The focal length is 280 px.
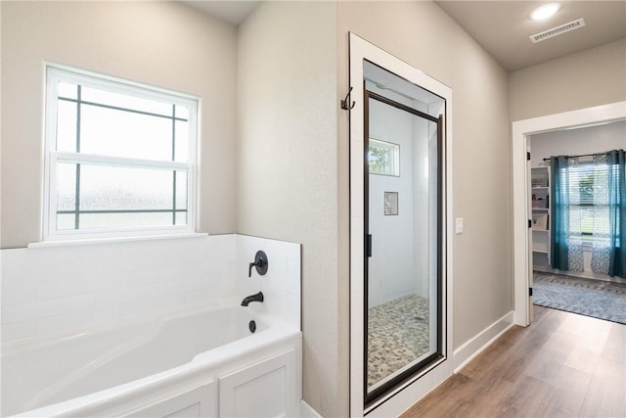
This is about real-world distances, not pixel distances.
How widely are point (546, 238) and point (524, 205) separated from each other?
3338mm

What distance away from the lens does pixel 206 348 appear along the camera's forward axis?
2.14 metres

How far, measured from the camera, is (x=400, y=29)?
71.6 inches

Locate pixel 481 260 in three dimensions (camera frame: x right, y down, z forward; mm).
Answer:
(1564, 481, 2629)

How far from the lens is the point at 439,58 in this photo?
2.15 m

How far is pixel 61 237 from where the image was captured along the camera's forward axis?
5.97 ft

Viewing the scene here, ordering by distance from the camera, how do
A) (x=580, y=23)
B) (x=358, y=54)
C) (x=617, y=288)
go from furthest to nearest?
(x=617, y=288)
(x=580, y=23)
(x=358, y=54)

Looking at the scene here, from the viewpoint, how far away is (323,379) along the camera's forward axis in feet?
5.15

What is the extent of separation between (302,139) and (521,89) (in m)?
2.89

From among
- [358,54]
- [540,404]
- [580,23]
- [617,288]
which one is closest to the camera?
[358,54]

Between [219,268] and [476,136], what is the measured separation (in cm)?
257

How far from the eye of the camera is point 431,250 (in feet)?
7.28

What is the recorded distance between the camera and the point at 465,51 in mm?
2451

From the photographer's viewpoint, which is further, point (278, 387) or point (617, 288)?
point (617, 288)

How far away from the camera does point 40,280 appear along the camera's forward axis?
1.71 m

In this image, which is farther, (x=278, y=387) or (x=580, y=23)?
(x=580, y=23)

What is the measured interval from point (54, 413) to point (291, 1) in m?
2.36

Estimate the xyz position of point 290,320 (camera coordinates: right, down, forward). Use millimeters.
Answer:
(-140, 710, 1807)

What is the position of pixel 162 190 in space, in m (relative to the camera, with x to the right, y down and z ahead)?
(-1.19, -0.15, 2.25)

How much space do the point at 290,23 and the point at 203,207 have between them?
1.49 meters

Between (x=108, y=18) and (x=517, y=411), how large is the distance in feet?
12.3

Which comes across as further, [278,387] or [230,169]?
[230,169]

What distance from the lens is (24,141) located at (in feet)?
5.51
